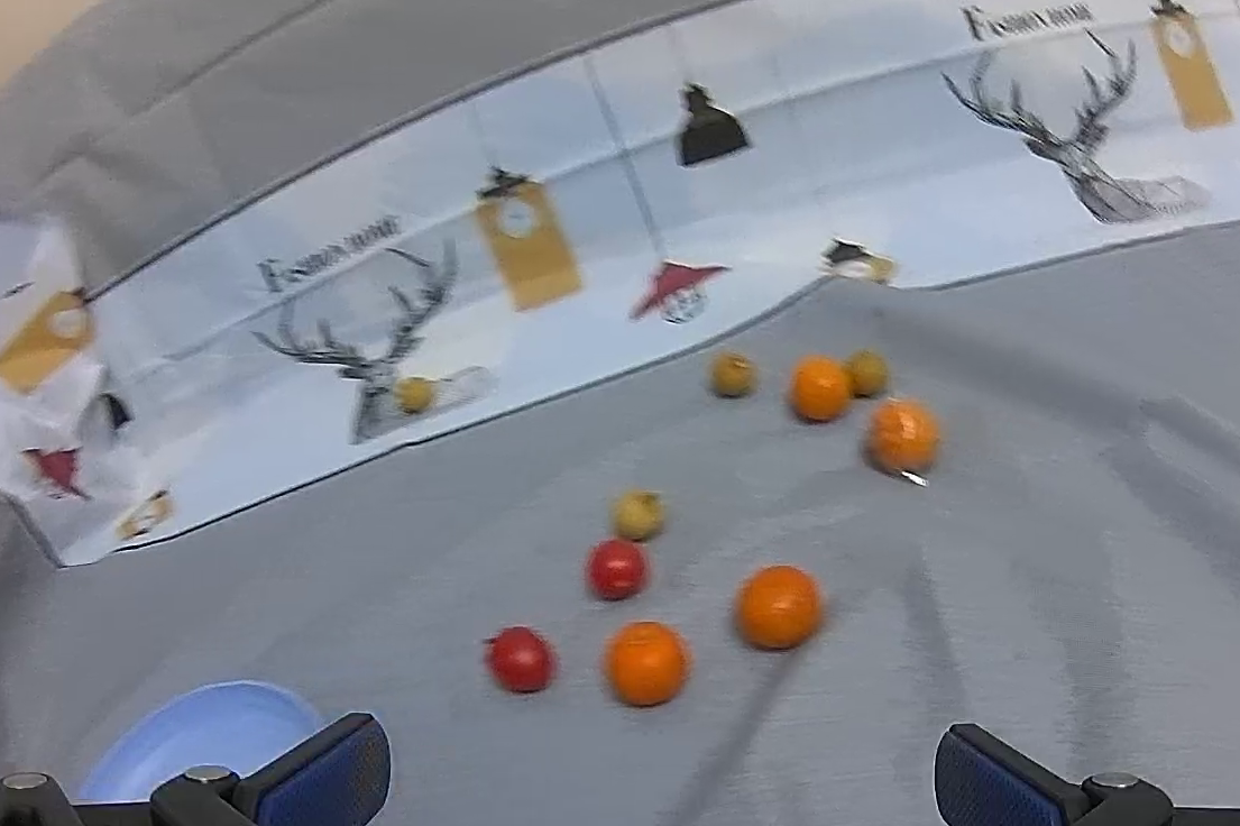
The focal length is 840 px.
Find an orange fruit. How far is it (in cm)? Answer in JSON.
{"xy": [780, 608], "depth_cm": 36.5}
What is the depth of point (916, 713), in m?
0.323
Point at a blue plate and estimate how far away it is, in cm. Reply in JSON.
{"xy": [237, 725], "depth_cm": 41.2}
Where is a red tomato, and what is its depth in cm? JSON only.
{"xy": [517, 654], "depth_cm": 39.1}
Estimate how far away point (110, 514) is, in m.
0.625
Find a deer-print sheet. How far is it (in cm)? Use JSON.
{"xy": [929, 122], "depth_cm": 58.9}
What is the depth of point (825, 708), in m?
0.335
